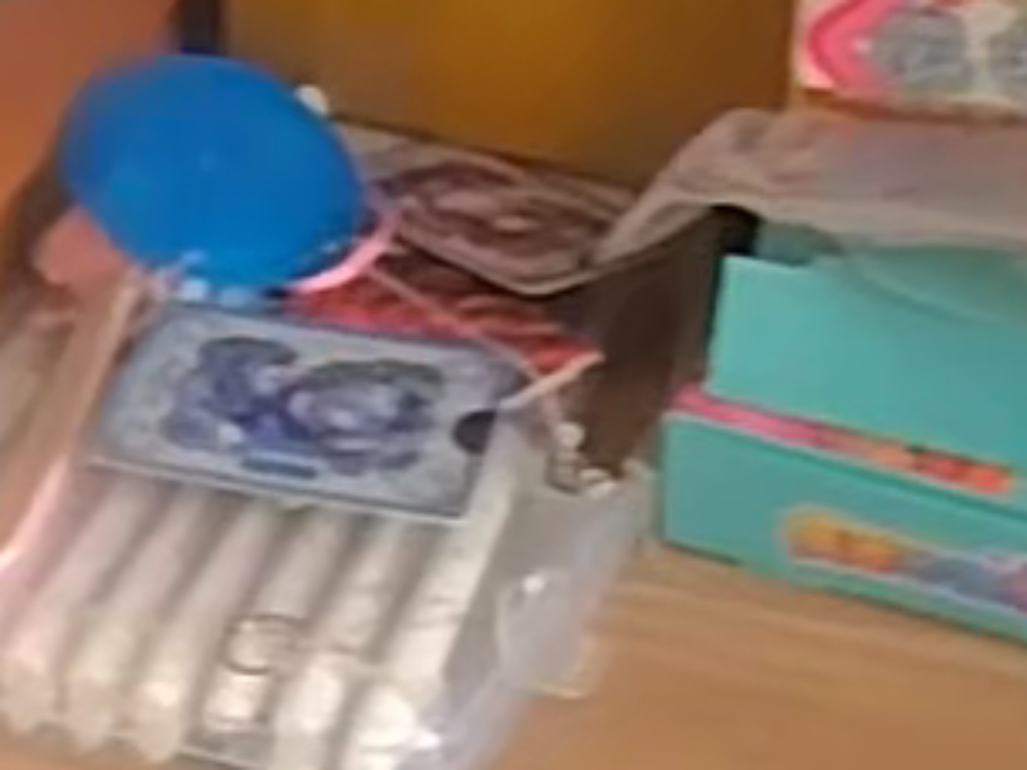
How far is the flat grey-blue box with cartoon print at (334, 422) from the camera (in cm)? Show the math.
Edge pixels: (111, 376), (494, 438)
Physical size ≈ 9.0 cm
Size in the image = √((494 - 111)² + (438 - 376)²) = 388 px
Focal length ≈ 2350 px
Depth = focal length × physical size / size in the image = 2350 × 9.0 / 388 = 54.5 cm
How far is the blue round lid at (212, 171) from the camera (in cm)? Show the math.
Edge pixels: (56, 175), (361, 175)
Physical size ≈ 7.8 cm
Size in the image = 361 - 56 = 305 px
Depth = focal length × physical size / size in the image = 2350 × 7.8 / 305 = 60.1 cm
